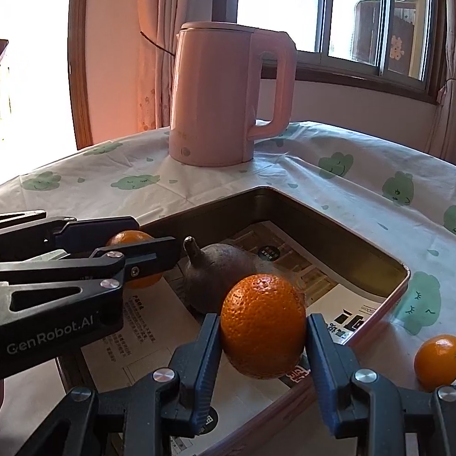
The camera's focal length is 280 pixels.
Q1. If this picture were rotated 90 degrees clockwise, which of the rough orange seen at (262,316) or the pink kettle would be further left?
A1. the rough orange

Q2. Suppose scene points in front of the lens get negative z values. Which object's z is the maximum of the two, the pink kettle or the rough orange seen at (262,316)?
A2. the rough orange

